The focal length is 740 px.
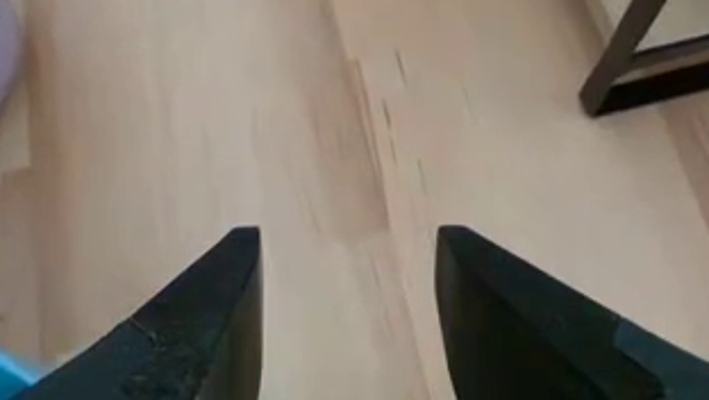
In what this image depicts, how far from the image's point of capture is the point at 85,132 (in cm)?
30.3

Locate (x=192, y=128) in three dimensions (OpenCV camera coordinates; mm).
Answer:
(-68, -30, 301)

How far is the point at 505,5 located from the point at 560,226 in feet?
0.314

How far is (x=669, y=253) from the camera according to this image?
277 millimetres

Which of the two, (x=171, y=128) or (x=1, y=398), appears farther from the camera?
(x=171, y=128)

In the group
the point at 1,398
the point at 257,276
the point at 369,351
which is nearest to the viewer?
the point at 257,276

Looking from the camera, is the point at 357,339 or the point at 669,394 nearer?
the point at 669,394

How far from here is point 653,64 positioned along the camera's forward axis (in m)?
0.261

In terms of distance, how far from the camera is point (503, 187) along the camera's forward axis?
288 millimetres

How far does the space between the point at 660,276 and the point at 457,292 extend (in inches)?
7.86

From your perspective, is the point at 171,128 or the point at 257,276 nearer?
the point at 257,276

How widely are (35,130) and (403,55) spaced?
0.524ft

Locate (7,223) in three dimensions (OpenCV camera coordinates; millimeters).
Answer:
(-142, 10, 293)

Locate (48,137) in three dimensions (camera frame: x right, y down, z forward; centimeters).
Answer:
(-13.0, -2.6, 30.3)

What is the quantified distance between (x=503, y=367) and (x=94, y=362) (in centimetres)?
4.5

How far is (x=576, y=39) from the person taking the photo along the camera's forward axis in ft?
0.997

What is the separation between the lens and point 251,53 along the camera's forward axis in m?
0.310

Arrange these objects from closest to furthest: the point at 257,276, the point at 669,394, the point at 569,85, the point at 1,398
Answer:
the point at 669,394
the point at 257,276
the point at 1,398
the point at 569,85

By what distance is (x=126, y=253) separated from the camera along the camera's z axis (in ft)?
0.942

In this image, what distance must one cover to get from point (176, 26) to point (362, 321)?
15.0cm

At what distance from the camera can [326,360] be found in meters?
0.272

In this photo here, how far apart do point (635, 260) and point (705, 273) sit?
24 mm

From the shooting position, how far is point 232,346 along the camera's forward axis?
76 mm
